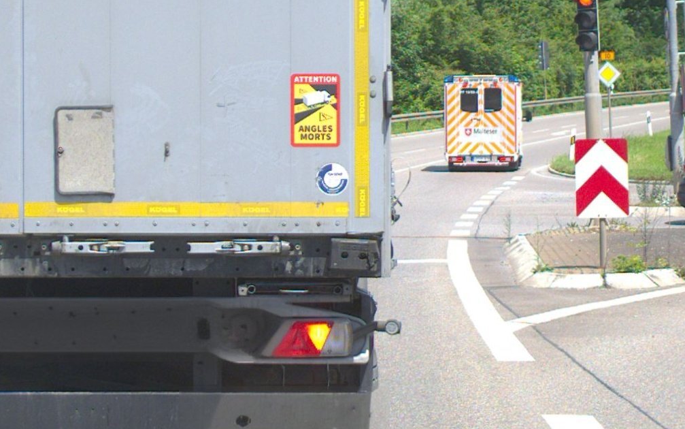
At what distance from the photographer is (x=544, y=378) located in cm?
1440

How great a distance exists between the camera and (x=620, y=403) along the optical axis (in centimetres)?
1297

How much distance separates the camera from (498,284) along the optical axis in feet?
74.2

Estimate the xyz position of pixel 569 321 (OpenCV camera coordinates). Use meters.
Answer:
(1.79, 0.83, 18.47)

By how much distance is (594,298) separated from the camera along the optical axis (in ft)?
67.7

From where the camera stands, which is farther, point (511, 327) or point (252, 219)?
point (511, 327)

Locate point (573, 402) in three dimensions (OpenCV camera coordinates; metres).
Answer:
(1.29, 1.04, 13.12)

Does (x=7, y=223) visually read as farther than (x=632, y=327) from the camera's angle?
No

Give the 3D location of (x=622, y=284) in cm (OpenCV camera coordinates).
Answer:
(258, 64, 2162)

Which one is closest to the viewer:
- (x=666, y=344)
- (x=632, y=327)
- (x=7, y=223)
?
(x=7, y=223)

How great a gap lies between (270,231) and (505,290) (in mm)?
13903

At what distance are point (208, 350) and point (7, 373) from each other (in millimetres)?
797

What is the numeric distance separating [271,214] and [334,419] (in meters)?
0.75

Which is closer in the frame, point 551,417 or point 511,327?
point 551,417

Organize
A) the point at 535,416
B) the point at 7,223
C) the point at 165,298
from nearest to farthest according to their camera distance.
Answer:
the point at 7,223, the point at 535,416, the point at 165,298

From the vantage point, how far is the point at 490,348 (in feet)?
53.4

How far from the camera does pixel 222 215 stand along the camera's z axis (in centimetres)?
796

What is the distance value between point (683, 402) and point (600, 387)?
0.86 metres

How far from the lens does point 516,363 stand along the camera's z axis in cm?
1524

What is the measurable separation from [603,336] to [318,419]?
9.45 metres

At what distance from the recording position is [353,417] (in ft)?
27.0

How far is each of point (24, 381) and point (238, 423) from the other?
3.45 ft

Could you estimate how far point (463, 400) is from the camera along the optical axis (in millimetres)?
13257
